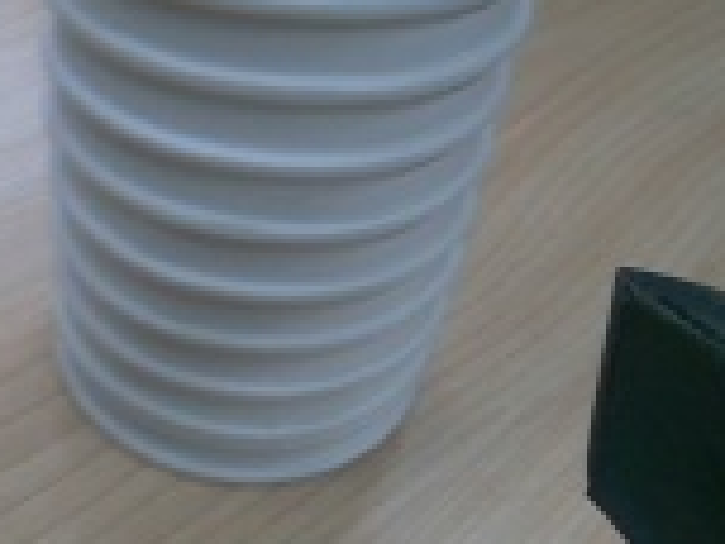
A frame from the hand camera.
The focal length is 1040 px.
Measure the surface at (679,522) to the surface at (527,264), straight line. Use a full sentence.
Measured point to point, the surface at (679,522) and the surface at (527,264) are 8.1 inches apart.
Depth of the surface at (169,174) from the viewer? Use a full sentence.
The depth of the surface at (169,174) is 6.8 inches.
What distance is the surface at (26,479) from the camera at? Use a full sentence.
The camera sees the surface at (26,479) at a depth of 8.4 inches.
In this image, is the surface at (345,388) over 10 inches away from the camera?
no
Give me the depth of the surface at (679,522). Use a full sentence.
The estimated depth of the surface at (679,522) from the camera is 3.8 inches.
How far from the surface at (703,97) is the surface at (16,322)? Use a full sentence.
A string stretched from the surface at (16,322) to the surface at (703,97) would measure 9.8 inches.
